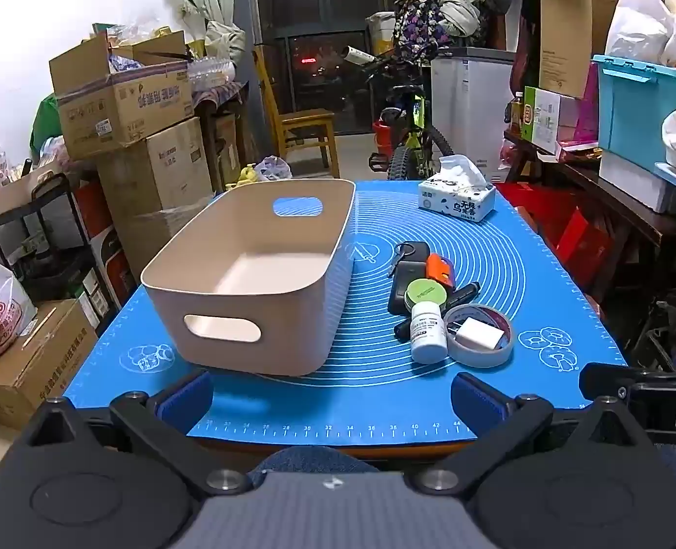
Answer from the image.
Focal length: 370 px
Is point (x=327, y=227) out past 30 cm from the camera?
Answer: Yes.
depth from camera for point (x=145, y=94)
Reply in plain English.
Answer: 91 cm, roughly.
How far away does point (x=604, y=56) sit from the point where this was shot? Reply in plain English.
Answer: 60 cm or so.
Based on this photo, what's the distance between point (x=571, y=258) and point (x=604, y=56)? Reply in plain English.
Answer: About 58 cm, straight-line.
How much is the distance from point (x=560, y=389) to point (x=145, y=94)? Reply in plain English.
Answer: My estimate is 121 cm.
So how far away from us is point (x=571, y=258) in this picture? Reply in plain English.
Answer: 91 cm from the camera.
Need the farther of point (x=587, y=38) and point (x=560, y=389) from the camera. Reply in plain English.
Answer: Point (x=587, y=38), I'd say.
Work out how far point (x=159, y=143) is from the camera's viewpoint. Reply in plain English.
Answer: Estimated at 101 cm.
